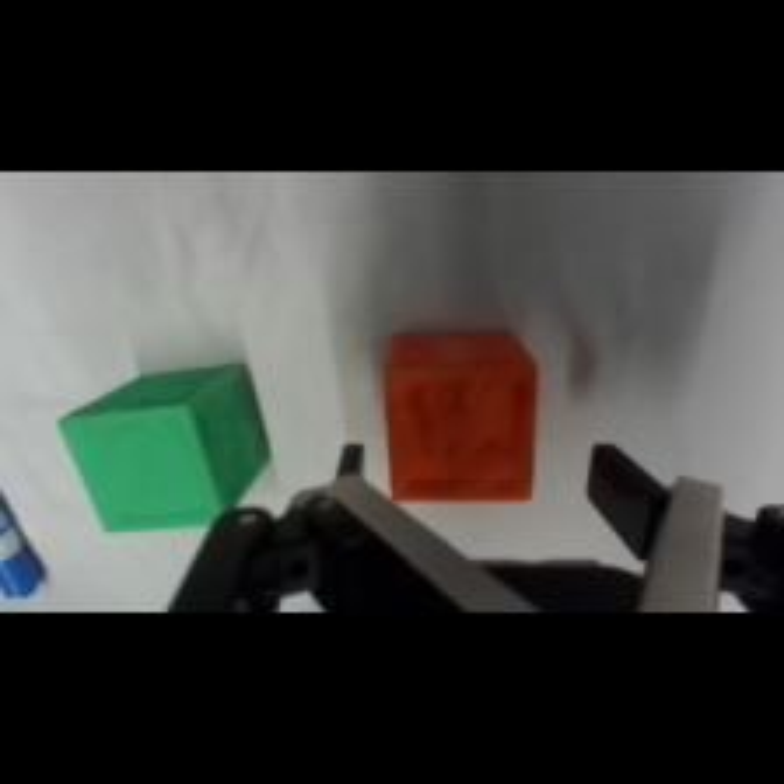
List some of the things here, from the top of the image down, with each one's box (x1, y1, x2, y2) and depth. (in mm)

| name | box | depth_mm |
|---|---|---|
| red cube | [385, 332, 539, 500] | 142 |
| green cube | [60, 368, 270, 532] | 163 |
| blue marker | [0, 494, 42, 598] | 244 |

